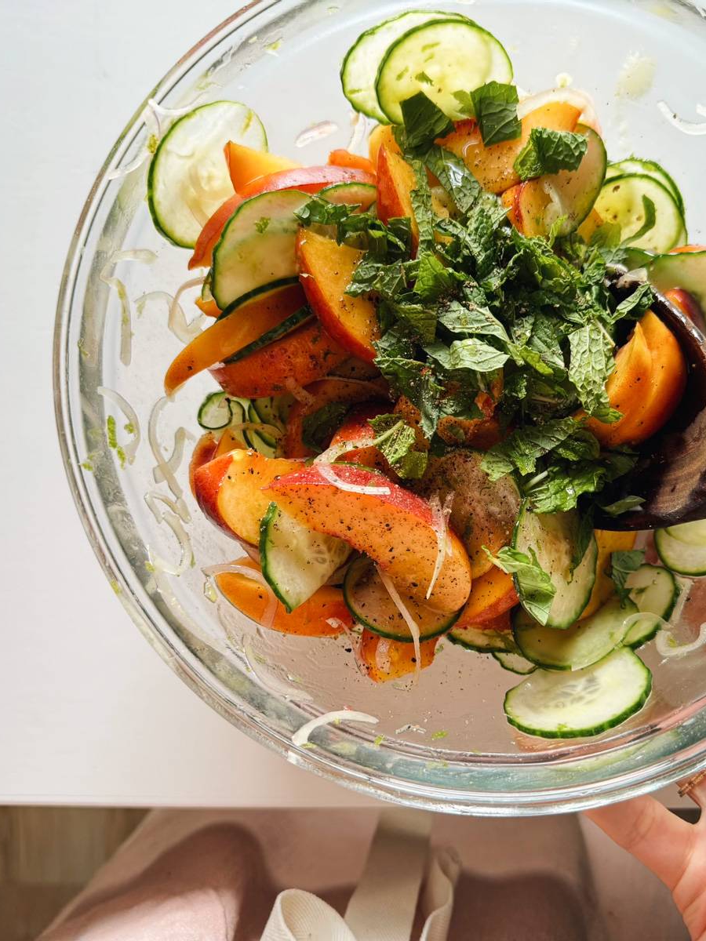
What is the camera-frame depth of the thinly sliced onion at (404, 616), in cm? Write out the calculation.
Edge pixels: (378, 567), (417, 673)
True size across the view ~ 3.0 cm
Size in the image = sqrt((417 - 378)**2 + (673 - 567)**2) = 113 px
Focal length ~ 980 px
Distance = focal length * true size / size in the image = 980 * 3.0 / 113 = 26.0 cm
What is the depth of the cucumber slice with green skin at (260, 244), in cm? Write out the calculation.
Edge pixels: (247, 198), (227, 314)
True size across the view ~ 3.1 cm
Size in the image = sqrt((247 - 227)**2 + (314 - 198)**2) = 118 px
Distance = focal length * true size / size in the image = 980 * 3.1 / 118 = 25.7 cm
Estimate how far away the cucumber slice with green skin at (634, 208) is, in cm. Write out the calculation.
Edge pixels: (594, 212), (682, 212)
True size across the view ~ 2.6 cm
Size in the image = 682 - 594 = 88 px
Distance = focal length * true size / size in the image = 980 * 2.6 / 88 = 29.0 cm
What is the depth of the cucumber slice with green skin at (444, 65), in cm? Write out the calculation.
Edge pixels: (378, 71), (512, 71)
True size across the view ~ 3.7 cm
Size in the image = 512 - 378 = 134 px
Distance = focal length * true size / size in the image = 980 * 3.7 / 134 = 27.1 cm
